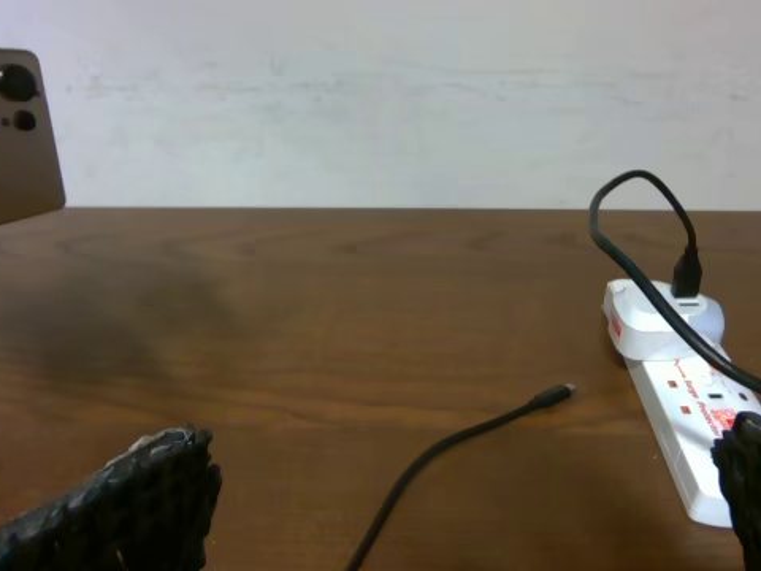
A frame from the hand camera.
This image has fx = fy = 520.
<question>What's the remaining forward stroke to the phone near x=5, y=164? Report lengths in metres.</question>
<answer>0.162 m</answer>
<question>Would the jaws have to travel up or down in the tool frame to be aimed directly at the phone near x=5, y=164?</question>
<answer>up</answer>
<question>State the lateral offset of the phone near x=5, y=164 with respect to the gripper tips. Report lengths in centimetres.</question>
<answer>left 20.7 cm</answer>
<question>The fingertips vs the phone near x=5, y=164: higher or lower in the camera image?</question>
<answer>lower</answer>
